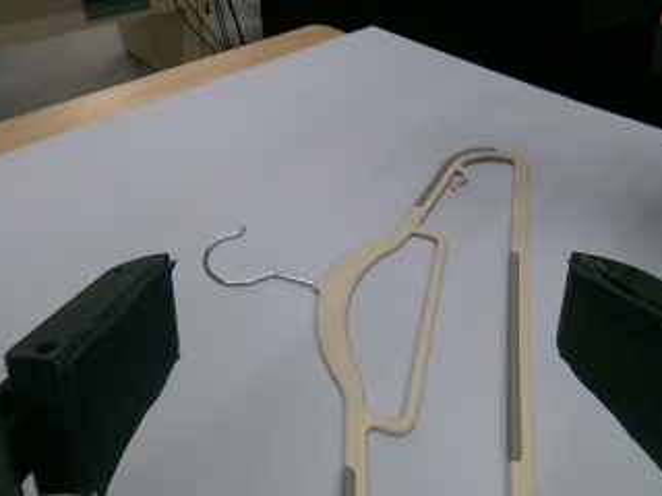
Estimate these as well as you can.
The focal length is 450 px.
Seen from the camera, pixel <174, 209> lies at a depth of 32.8 cm.
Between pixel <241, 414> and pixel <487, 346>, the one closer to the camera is pixel <241, 414>.
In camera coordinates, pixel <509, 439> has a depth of 22.1 cm.
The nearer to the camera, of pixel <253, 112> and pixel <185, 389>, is pixel <185, 389>.
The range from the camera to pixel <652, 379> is 7.4 cm.
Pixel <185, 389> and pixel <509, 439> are 16.4 cm apart.
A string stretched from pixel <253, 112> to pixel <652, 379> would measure 41.6 cm.
